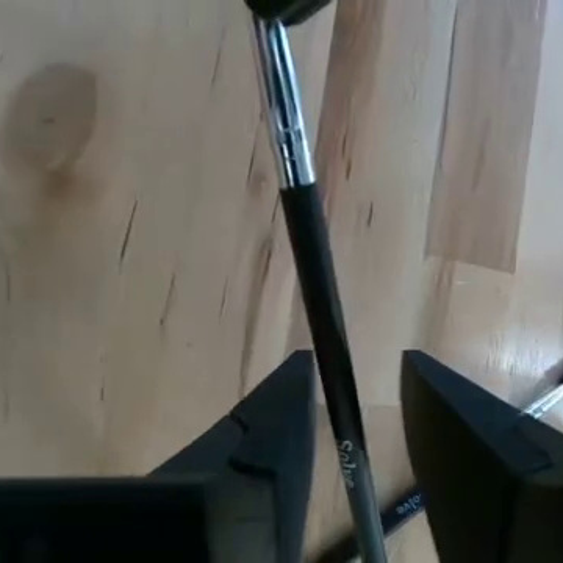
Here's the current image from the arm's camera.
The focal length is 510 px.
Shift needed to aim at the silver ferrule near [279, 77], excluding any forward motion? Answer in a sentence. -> Along its own axes, the gripper should go toward the silver ferrule near [279, 77] by 1.6 centimetres to the left and 5.8 centimetres up.
